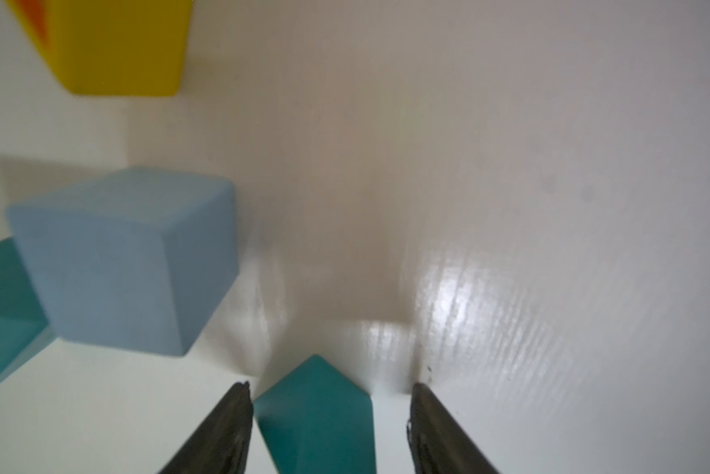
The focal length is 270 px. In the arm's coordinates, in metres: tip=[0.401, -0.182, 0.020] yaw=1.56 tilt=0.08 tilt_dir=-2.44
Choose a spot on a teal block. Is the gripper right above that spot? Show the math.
Teal block: pixel (299, 418)
Going straight down, the gripper lands at: (330, 382)
Offset right in the image: about -0.007 m
Offset up in the image: about 0.012 m, ignoring height (the point only appears below the landing spot because of the viewpoint)
Image right, in the arm's axes = (cos(yaw), sin(yaw)) = (cos(1.56), sin(1.56)) = (0.011, 1.000)
Image up, in the arm's axes = (-sin(yaw), cos(yaw)) = (-1.000, 0.011)
Move = offset right * image right + offset up * image up = -0.007 * (0.011, 1.000) + 0.012 * (-1.000, 0.011) = (-0.012, -0.007) m
Goal = tip + move = (0.401, -0.182) + (-0.012, -0.007) = (0.389, -0.189) m
Distance to move = sqrt((-0.012)^2 + (-0.007)^2) = 0.014 m
Lined up (within 0.02 m)? 0.014 < 0.02, so yes
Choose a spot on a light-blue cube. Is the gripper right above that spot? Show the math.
Light-blue cube: pixel (126, 241)
Going straight down, the gripper lands at: (330, 382)
Offset right in the image: about -0.035 m
Offset up in the image: about 0.066 m
Image right, in the arm's axes = (cos(yaw), sin(yaw)) = (cos(1.56), sin(1.56)) = (0.011, 1.000)
Image up, in the arm's axes = (-sin(yaw), cos(yaw)) = (-1.000, 0.011)
Move = offset right * image right + offset up * image up = -0.035 * (0.011, 1.000) + 0.066 * (-1.000, 0.011) = (-0.066, -0.034) m
Goal = tip + move = (0.401, -0.182) + (-0.066, -0.034) = (0.335, -0.216) m
Distance to move = sqrt((-0.066)^2 + (-0.034)^2) = 0.074 m
Lined up (within 0.02 m)? 0.074 >= 0.02, so no
